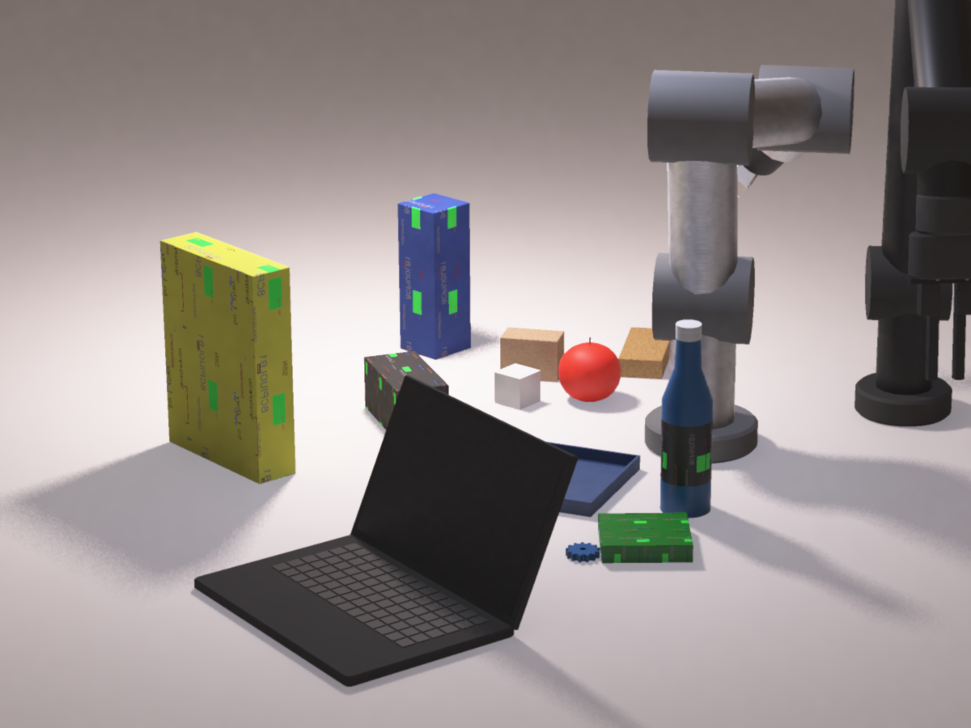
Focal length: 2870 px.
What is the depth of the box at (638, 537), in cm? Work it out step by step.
Real size ≈ 10.5 cm
Opposite edges: (599, 537), (691, 537)
Apparent size = 691 - 599 = 92 px
Depth = focal length × real size / apparent size = 2870 × 10.5 / 92 = 327.6 cm
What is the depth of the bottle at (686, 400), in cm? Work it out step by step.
Real size ≈ 23.0 cm
Opposite edges: (685, 512), (688, 319)
Apparent size = √((688 - 685)² + (512 - 319)²) = 193 px
Depth = focal length × real size / apparent size = 2870 × 23.0 / 193 = 342.0 cm
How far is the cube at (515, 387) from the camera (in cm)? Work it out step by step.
Real size ≈ 5.9 cm
Opposite edges: (494, 387), (540, 387)
Apparent size = 540 - 494 = 46 px
Depth = focal length × real size / apparent size = 2870 × 5.9 / 46 = 368.1 cm
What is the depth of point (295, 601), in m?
3.130
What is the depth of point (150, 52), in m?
5.632
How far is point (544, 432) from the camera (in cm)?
364.6
